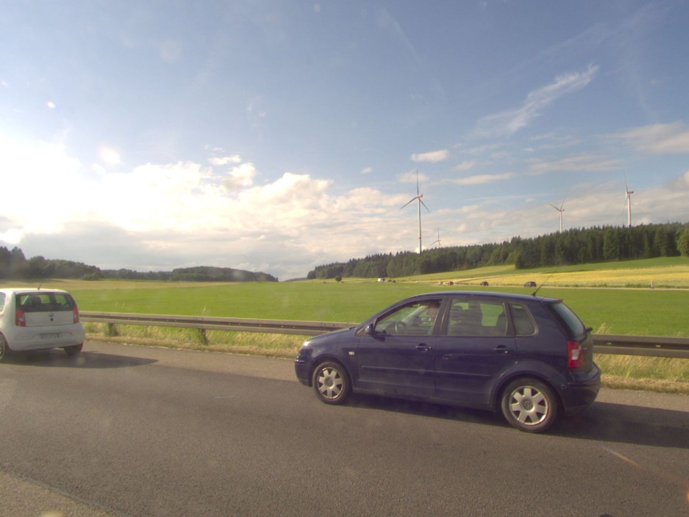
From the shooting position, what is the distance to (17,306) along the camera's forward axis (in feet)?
32.0

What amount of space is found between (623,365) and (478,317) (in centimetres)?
739

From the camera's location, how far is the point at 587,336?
489cm

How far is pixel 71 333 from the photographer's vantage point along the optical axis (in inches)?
410

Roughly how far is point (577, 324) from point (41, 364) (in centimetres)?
949

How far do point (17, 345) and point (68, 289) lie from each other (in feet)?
5.84

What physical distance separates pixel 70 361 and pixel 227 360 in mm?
3215

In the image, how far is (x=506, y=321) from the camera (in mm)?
5865

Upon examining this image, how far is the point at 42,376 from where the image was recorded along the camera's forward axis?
806 centimetres

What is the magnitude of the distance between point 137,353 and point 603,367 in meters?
9.62

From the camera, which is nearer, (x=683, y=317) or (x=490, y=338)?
(x=490, y=338)

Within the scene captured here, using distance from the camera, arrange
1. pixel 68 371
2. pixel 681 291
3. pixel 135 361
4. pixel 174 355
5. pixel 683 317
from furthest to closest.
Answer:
1. pixel 681 291
2. pixel 683 317
3. pixel 174 355
4. pixel 135 361
5. pixel 68 371

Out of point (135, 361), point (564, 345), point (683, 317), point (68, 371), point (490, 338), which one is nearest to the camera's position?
point (564, 345)

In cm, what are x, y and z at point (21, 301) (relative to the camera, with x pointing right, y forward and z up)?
(-655, 986, -84)

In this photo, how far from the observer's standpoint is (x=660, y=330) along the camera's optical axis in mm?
28969

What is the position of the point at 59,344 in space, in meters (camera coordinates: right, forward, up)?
(-6.00, 10.17, -1.75)

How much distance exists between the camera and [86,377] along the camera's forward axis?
8.06 meters

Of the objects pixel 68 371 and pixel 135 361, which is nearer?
pixel 68 371

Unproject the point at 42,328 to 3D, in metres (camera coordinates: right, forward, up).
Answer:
(-6.17, 9.91, -1.37)

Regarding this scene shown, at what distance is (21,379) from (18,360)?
8.64 ft

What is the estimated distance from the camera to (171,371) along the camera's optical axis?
8625mm

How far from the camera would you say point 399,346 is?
5.63 metres

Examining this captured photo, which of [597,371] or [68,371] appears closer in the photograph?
[597,371]
